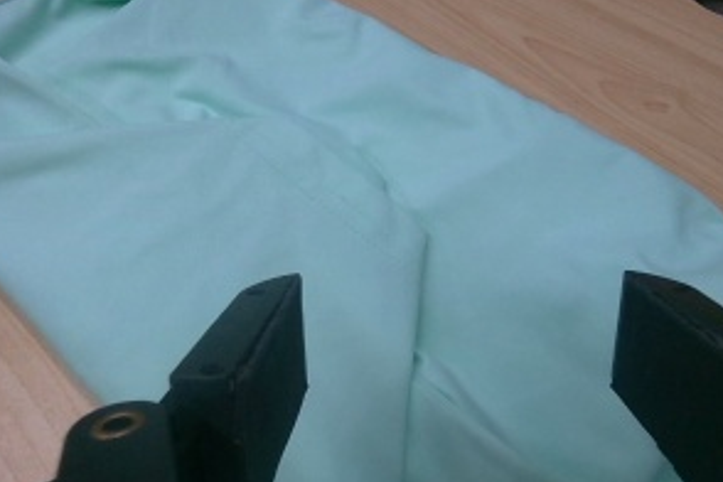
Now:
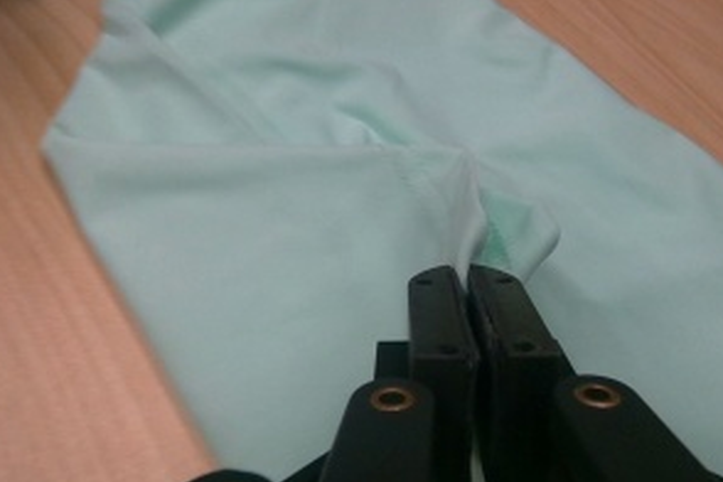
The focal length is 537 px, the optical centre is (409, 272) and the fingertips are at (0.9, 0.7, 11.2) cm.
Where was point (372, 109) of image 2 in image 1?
[208, 91]
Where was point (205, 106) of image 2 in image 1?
[52, 110]
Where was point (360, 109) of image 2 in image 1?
[198, 94]
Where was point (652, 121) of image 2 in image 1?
[456, 64]
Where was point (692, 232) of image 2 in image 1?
[486, 142]
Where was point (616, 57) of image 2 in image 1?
[426, 22]
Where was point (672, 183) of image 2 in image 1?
[474, 107]
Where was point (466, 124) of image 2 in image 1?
[293, 91]
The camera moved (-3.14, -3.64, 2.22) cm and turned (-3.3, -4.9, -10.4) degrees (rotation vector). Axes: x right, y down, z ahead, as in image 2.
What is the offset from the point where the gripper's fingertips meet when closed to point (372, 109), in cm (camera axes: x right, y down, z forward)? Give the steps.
Same point in image 1: (208, 91)
Lens distortion: small
Without the rotation = (208, 91) rotated by (3.3, 4.9, 10.4) degrees = (293, 32)
Disparity in x = 293 - 372 = -79 px
Pixels from centre = 293 - 409 = -116 px
Depth = (focal length * move right - pixels from centre * move ahead) / disparity = (537 * (-3.14) - (-116) * 2.22) / (-79) = (-1686.18 - (-257.52)) / (-79) = -1428.66 / (-79) = 18.1 cm
Right of the camera = (x - centre x) * depth / focal length = (372 - 409) * 18.1 / 537 = -1.2 cm
Down from the camera = (y - centre y) * depth / focal length = (109 - 272) * 18.1 / 537 = -5.5 cm
Offset = (right, down, depth) - fingertips = (-1.2, -5.5, 18.1) - (0.9, 0.7, 11.2) = (-2.1, -6.2, 6.9) cm
Would the fingertips close on that exact spot? no
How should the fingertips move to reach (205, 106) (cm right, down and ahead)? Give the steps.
Same point in image 1: (52, 110)
Lens distortion: small
Without the rotation = (52, 110) rotated by (3.3, 4.9, 10.4) degrees = (144, 28)
Disparity in y = 28 - 106 = -78 px
Pixels from centre = 28 - 272 = -244 px
Depth = (focal length * move down - pixels from centre * move ahead) / disparity = (537 * (-3.64) - (-244) * 2.22) / (-78) = (-1954.68 - (-541.68)) / (-78) = -1413 / (-78) = 18.1 cm
Right of the camera = (x - centre x) * depth / focal length = (205 - 409) * 18.1 / 537 = -6.9 cm
Down from the camera = (y - centre y) * depth / focal length = (106 - 272) * 18.1 / 537 = -5.6 cm
Offset = (right, down, depth) - fingertips = (-6.9, -5.6, 18.1) - (0.9, 0.7, 11.2) = (-7.8, -6.3, 6.9) cm
Would the fingertips close on that exact spot? no
